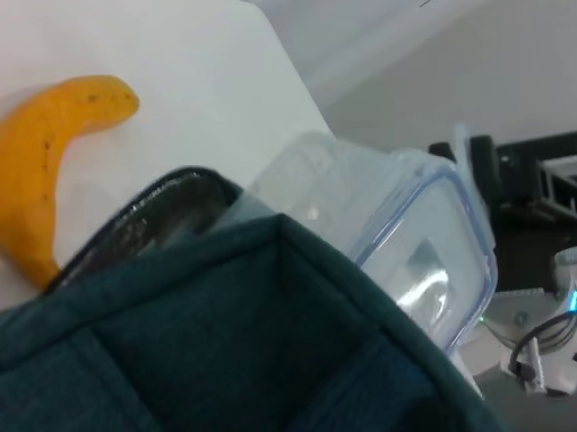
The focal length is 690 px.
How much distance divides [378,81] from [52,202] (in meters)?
1.309

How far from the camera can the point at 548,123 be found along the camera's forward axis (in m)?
1.499

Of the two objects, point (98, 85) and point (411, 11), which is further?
point (411, 11)

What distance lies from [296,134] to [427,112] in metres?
0.880

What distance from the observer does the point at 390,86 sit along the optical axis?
1.594 m

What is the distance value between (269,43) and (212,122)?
0.804 feet

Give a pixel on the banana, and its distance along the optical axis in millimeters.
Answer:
[31,172], 360 millimeters

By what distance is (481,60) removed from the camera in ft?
4.968

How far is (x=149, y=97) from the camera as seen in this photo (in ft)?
1.804

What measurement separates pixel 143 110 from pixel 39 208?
0.193 m

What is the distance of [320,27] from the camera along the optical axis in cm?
105.8

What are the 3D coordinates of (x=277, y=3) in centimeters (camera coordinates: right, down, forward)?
(-1.4, -27.2, 88.0)

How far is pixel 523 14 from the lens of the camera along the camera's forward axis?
1462mm

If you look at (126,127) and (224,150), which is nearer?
(126,127)

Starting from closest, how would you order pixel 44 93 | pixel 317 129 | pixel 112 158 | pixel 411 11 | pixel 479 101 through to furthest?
1. pixel 44 93
2. pixel 112 158
3. pixel 317 129
4. pixel 411 11
5. pixel 479 101

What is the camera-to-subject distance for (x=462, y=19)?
1.506 m

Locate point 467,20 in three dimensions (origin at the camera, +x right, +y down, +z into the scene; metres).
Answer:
(0.391, -0.426, 1.502)

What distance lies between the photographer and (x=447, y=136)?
1577mm
